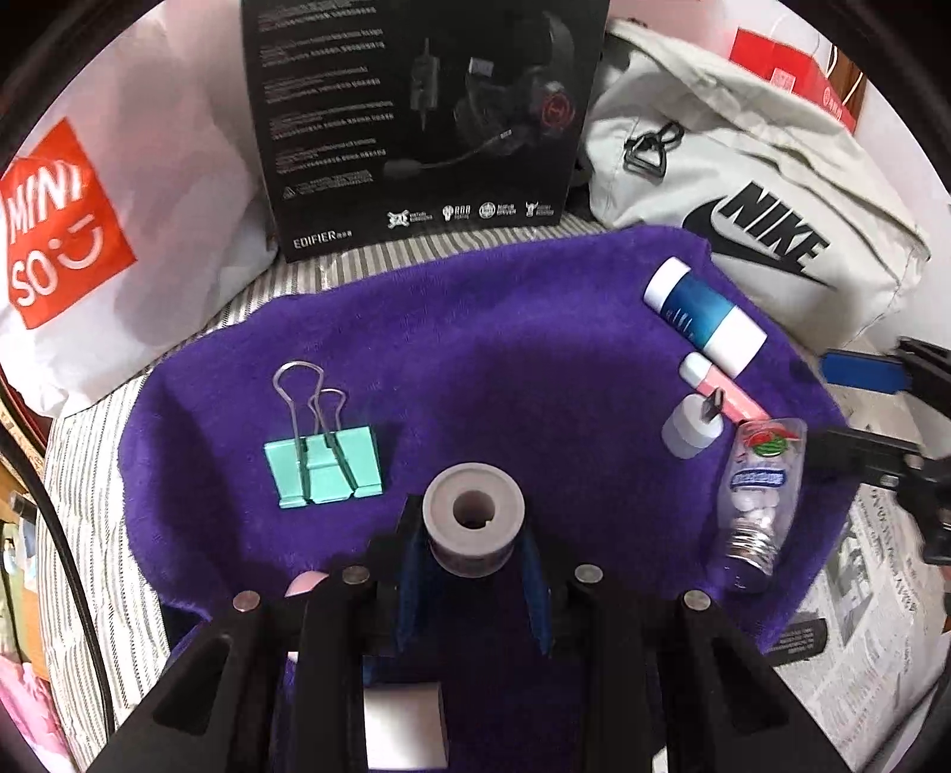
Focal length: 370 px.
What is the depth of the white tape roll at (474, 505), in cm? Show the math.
Actual size ≈ 2.7 cm
Opposite edges: (423, 501), (515, 536)
Apparent size = √((515 - 423)² + (536 - 501)²) = 98 px
Distance = focal length × actual size / apparent size = 370 × 2.7 / 98 = 10.2 cm
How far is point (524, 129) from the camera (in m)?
0.18
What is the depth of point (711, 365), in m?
0.17
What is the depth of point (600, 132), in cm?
20.3
